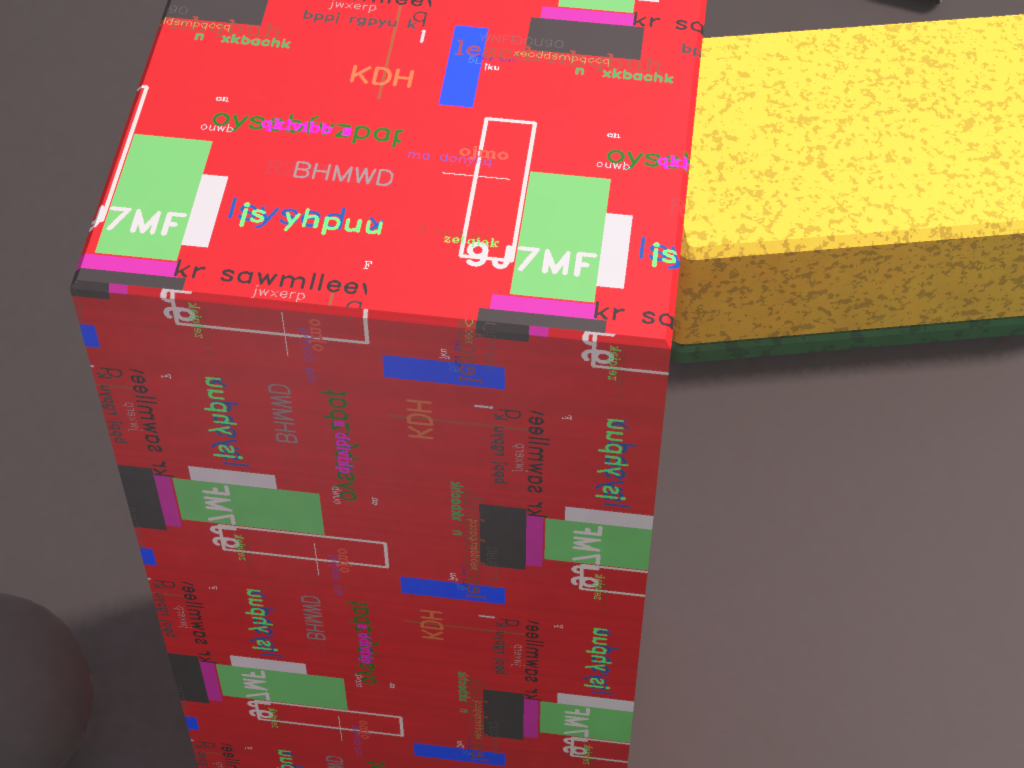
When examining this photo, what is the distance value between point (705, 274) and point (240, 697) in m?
0.156

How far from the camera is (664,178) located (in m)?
0.262

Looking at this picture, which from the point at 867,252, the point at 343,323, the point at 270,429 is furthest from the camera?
the point at 867,252

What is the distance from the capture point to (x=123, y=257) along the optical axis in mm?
254

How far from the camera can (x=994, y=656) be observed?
1.370 ft

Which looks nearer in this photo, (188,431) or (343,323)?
(343,323)

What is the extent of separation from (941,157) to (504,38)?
197 mm

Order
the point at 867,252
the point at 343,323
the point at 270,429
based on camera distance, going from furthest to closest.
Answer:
the point at 867,252, the point at 270,429, the point at 343,323

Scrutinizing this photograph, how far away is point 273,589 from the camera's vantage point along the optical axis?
304mm

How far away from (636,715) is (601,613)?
0.118 metres

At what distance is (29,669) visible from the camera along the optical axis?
0.375 meters

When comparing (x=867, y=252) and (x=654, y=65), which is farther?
(x=867, y=252)

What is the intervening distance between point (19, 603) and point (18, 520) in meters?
0.055

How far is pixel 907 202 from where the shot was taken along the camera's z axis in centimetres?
44.1

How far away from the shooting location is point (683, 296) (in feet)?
1.457

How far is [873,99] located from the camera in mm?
461

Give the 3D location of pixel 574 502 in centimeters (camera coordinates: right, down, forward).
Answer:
(0.9, 1.6, 27.5)

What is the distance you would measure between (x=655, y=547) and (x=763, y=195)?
0.081m

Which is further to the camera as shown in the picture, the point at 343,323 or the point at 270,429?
the point at 270,429

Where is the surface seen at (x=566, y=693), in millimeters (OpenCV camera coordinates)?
(9, 49, 318)

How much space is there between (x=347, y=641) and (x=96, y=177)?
0.724 ft

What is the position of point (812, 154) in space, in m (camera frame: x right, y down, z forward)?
(0.067, -0.051, 0.450)

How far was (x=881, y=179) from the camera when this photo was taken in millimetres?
446
